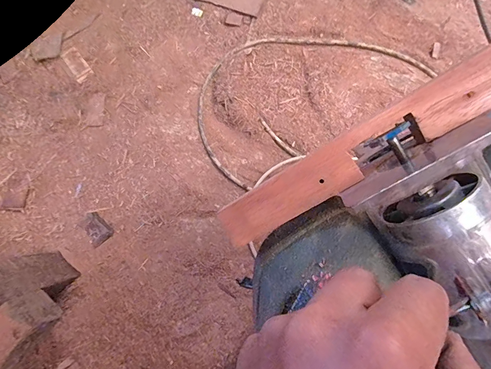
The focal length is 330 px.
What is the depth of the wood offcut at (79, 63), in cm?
68.6
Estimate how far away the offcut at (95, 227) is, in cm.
57.1
